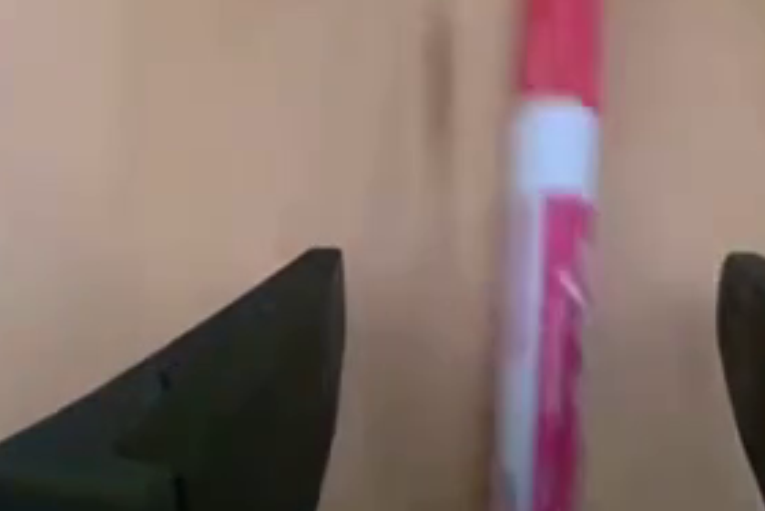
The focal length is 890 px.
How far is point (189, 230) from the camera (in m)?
0.12
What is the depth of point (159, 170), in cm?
12.3
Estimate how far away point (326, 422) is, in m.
0.09
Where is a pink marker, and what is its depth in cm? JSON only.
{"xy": [547, 132], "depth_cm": 12.3}
